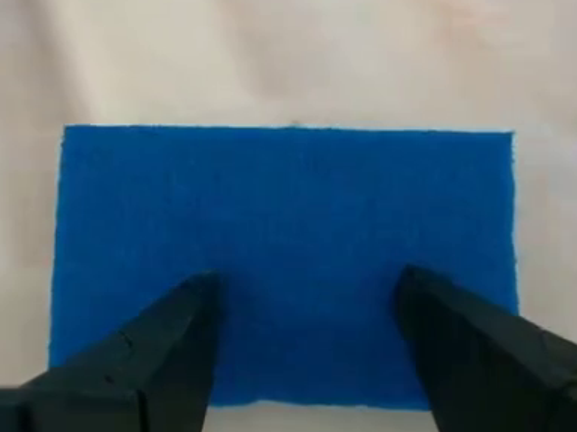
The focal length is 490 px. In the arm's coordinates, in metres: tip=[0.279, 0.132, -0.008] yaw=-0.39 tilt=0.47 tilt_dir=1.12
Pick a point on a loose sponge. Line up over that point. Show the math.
Loose sponge: pixel (290, 217)
Where the gripper would land: (307, 285)
Error right in the image ≈ -0.004 m
Error up in the image ≈ 0.015 m
Image right, in the arm's axes = (cos(yaw), sin(yaw)) = (cos(-0.39), sin(-0.39)) = (0.925, -0.380)
Image up, in the arm's axes = (-sin(yaw), cos(yaw)) = (0.380, 0.925)
Move = error right × image right + error up × image up = -0.004 × (0.925, -0.380) + 0.015 × (0.380, 0.925) = (0.002, 0.015) m
New position = tip + move = (0.279, 0.132) + (0.002, 0.015) = (0.281, 0.147) m
Distance to move = √(0.002² + 0.015²) = 0.015 m
Lined up before the move (within 0.02 m)? 0.015 < 0.02, so yes
